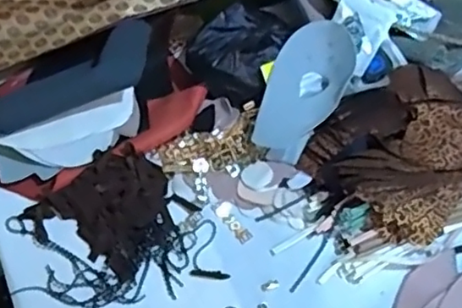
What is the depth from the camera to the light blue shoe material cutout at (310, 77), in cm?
70.4
